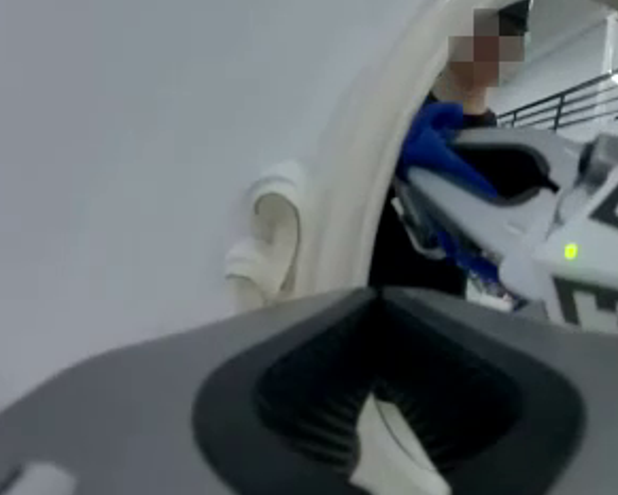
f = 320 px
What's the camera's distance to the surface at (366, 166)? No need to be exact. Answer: 21 centimetres.
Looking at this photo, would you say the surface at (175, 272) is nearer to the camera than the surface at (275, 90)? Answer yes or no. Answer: No.
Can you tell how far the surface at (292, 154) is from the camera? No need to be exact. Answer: 23 centimetres.
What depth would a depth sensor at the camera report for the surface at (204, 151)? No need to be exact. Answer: 24 centimetres.
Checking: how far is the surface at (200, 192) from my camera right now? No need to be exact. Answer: 25 centimetres.
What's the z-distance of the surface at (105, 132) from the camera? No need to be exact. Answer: 25 centimetres.
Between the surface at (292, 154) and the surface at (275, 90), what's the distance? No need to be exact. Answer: 5 centimetres.
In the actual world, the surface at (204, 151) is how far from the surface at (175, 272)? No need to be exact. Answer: 10 centimetres.
